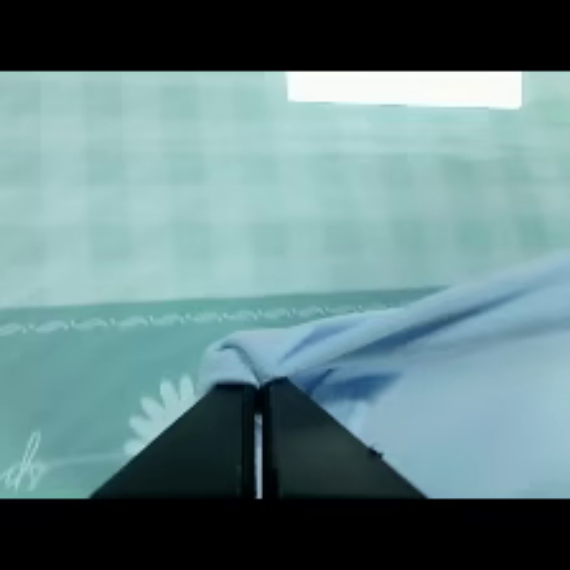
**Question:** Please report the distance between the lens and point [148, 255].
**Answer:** 23.0 inches.

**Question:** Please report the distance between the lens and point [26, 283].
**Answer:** 21.8 inches.

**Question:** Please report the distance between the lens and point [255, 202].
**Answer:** 24.7 inches.

